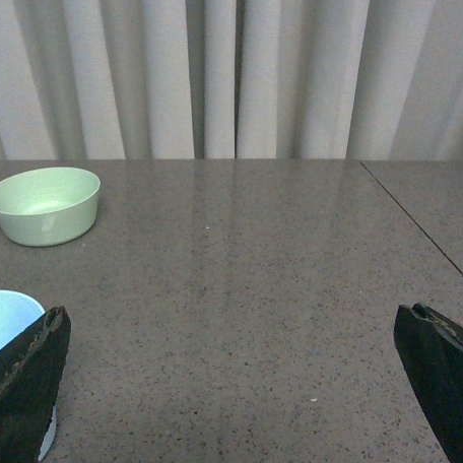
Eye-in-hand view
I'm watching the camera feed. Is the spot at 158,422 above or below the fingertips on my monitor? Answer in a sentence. In the 2D image, the spot at 158,422 is below the fingertips.
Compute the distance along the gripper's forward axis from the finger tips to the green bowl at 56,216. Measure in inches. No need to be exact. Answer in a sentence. Along where the gripper points, the separation between its tips and the green bowl at 56,216 is 11 inches.
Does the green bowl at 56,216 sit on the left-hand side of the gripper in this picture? yep
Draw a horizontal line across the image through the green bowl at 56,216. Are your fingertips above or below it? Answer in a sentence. The fingertips appear below the green bowl at 56,216 in the image.
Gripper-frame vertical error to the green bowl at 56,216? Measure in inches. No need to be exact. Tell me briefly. It's 5 inches down.
